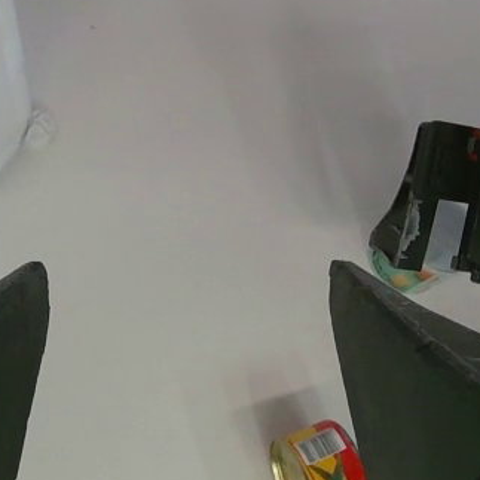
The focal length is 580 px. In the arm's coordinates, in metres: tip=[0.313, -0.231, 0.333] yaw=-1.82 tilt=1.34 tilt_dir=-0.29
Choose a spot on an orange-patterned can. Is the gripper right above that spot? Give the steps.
Orange-patterned can: at (315, 464)
Going straight down, the gripper lands at: (120, 418)
Gap right in the image ≈ 0.126 m
Gap up in the image ≈ -0.034 m
Image right, in the arm's axes = (cos(yaw), sin(yaw)) = (cos(-1.82), sin(-1.82)) = (-0.247, -0.969)
Image up, in the arm's axes = (-sin(yaw), cos(yaw)) = (0.969, -0.247)
Move = gap right × image right + gap up × image up = 0.126 × (-0.247, -0.969) + (-0.034) × (0.969, -0.247) = (-0.064, -0.114) m
New position = tip + move = (0.313, -0.231) + (-0.064, -0.114) = (0.249, -0.345) m
Distance to move = √((-0.064)² + (-0.114)²) = 0.131 m
Lined up (within 0.02 m)? 0.131 ≥ 0.02, so no
